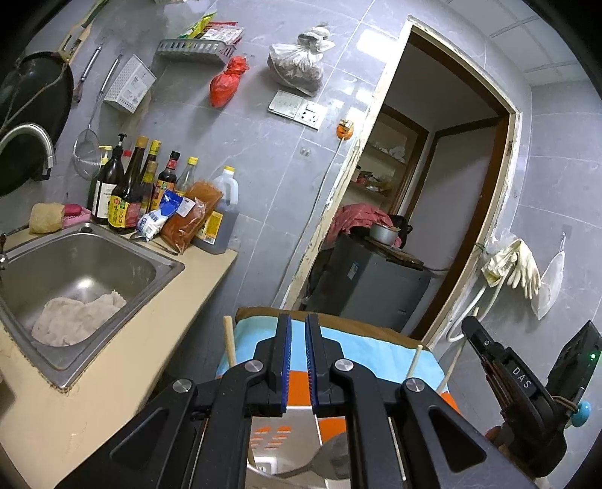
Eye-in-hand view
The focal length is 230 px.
The range offset of the surface at 444,139 beyond the surface at 457,120 is 21 cm.
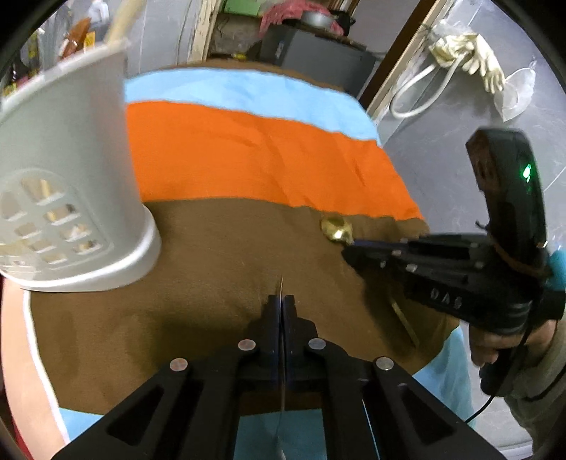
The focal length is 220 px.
The range offset of the surface at 440,210 beyond the surface at 304,76 is 26 cm.
